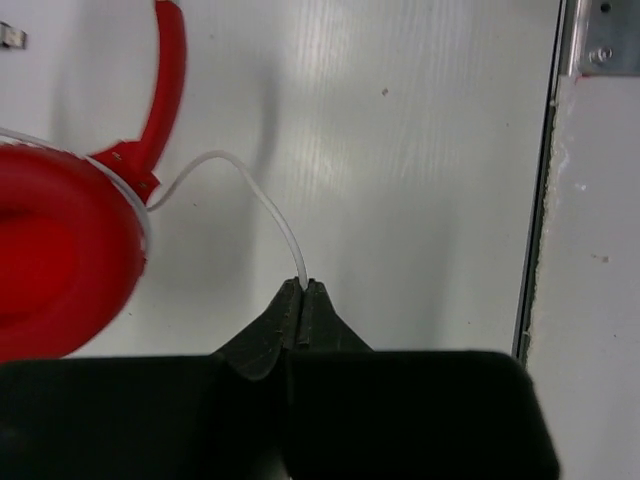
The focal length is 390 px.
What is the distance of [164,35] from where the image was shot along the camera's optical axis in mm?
147

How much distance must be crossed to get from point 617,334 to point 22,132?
46.8 cm

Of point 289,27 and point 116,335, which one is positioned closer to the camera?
point 289,27

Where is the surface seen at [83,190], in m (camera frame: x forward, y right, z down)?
(0.133, -0.082, -0.017)

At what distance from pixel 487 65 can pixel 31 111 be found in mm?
339

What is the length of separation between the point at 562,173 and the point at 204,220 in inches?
10.18

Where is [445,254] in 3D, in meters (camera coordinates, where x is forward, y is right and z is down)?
(0.286, 0.089, 0.010)

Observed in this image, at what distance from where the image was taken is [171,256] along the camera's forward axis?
0.990 feet

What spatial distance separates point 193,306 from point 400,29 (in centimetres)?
25.4

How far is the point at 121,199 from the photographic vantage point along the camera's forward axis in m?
0.140

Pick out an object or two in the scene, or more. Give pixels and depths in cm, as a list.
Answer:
- round red earcup (60,260): 14.1 cm

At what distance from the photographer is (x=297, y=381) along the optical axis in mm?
35

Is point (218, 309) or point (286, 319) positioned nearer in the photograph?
point (286, 319)

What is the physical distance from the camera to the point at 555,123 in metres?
0.266

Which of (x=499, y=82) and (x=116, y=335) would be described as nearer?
(x=499, y=82)

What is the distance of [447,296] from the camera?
0.289 metres

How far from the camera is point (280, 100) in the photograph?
0.282 metres

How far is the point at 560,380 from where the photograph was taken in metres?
0.285
